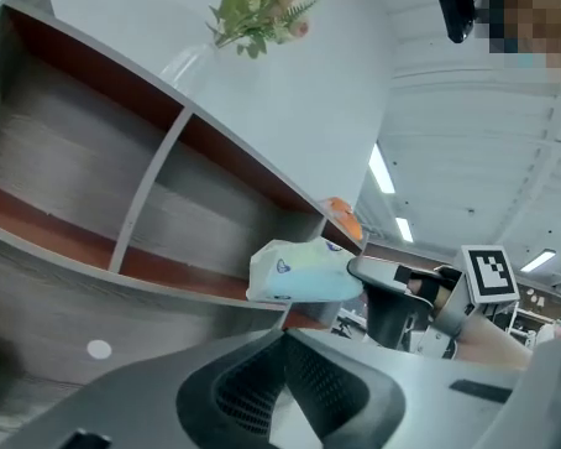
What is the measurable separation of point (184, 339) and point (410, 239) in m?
5.113

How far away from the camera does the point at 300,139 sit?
0.473 m

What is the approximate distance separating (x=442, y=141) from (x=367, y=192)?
5.853ft

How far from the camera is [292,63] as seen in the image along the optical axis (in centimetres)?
40.5

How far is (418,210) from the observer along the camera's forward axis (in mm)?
3066

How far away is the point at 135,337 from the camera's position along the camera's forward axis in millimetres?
292

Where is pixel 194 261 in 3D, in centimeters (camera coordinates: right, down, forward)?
(-17.5, 7.4, 35.7)

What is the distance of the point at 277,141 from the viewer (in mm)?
426

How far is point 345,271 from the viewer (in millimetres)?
225

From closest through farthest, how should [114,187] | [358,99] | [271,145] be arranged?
[114,187]
[271,145]
[358,99]

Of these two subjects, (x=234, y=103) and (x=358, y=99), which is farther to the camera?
(x=358, y=99)

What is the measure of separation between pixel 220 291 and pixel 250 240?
0.166 metres

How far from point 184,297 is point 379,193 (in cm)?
360.9

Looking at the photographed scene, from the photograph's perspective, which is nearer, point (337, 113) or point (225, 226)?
point (225, 226)

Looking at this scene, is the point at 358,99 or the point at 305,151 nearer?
the point at 305,151

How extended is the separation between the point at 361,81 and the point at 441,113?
59.43 inches

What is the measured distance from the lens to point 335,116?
1.816ft

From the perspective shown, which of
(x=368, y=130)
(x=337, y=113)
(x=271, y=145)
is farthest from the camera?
(x=368, y=130)

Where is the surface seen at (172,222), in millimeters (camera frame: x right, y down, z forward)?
(-199, -6, 318)

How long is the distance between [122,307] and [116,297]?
24mm

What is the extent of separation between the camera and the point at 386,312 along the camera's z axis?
0.636 feet

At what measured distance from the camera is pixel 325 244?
0.234 meters

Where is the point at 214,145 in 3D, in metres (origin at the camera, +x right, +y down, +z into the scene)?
(-0.101, -0.121, 0.267)
